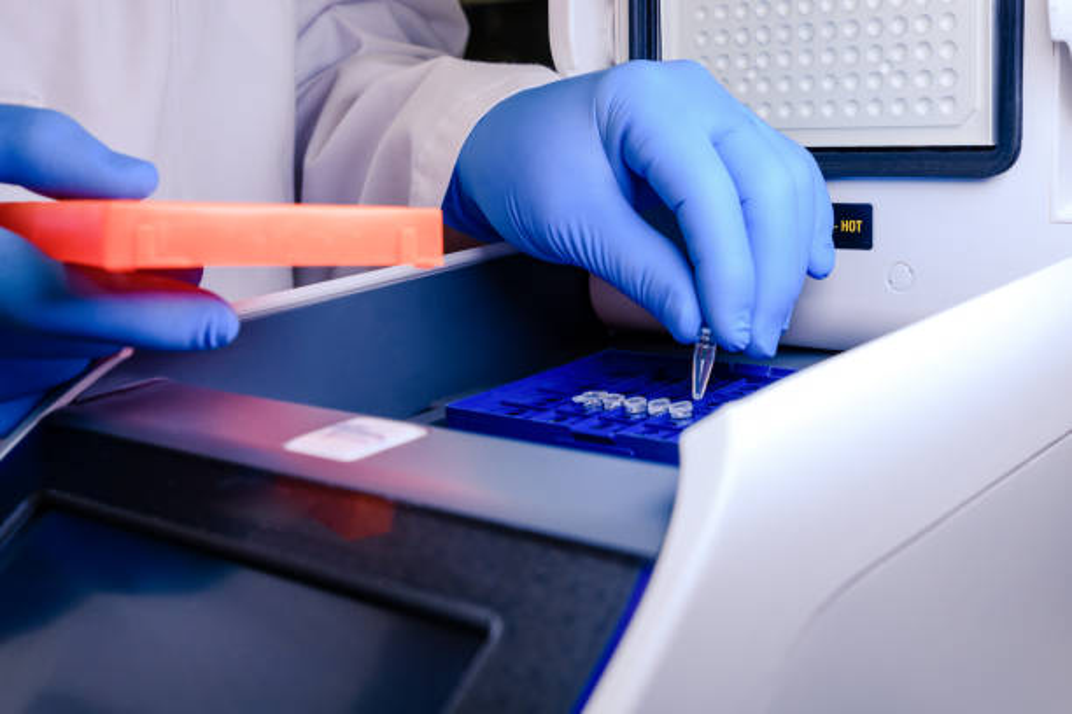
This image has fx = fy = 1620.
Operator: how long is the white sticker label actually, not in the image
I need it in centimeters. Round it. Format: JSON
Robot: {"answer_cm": 4}
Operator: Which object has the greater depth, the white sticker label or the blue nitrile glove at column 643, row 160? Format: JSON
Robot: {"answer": "blue nitrile glove"}
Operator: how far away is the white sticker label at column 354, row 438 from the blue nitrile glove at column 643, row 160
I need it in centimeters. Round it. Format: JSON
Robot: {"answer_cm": 16}
